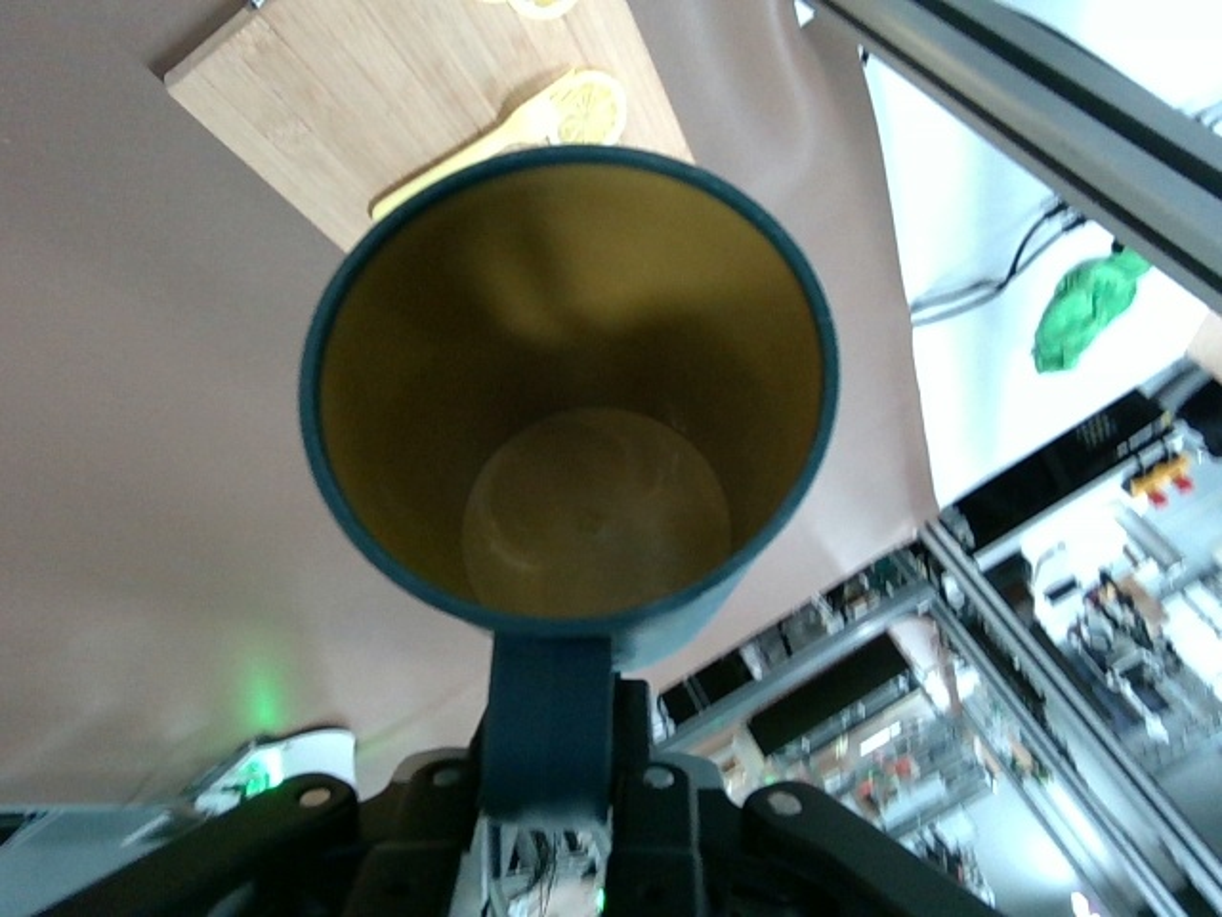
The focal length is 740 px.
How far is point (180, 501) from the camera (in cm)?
61.7
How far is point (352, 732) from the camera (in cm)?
109.5
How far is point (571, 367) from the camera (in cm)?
18.2
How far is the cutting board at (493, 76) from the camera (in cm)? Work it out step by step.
Physical size ≈ 25.8 cm
Endpoints: (228, 146), (640, 38)
Apparent size = √((640 − 228)² + (146 − 38)²) = 426 px
Depth = focal length × physical size / apparent size = 740 × 25.8 / 426 = 44.8 cm
